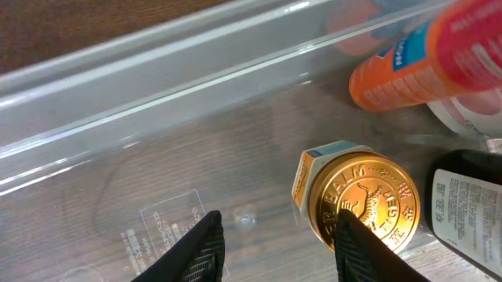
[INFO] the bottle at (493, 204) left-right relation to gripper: right
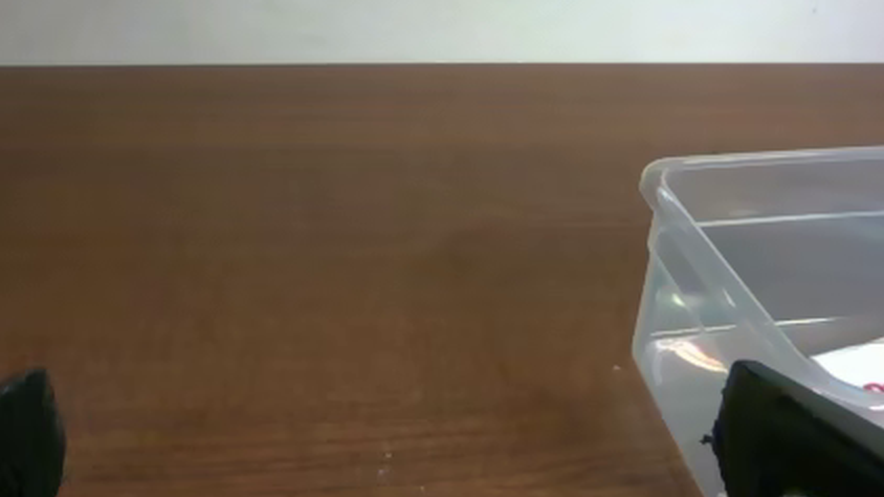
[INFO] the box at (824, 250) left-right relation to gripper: right
